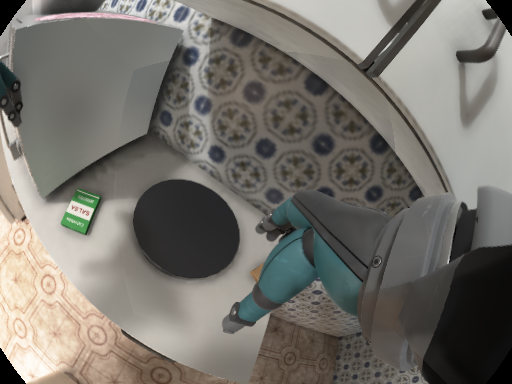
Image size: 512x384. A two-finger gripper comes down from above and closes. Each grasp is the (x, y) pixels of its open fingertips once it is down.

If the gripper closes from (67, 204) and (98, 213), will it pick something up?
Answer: Yes

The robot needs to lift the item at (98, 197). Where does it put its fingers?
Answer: [[66, 204], [97, 216]]

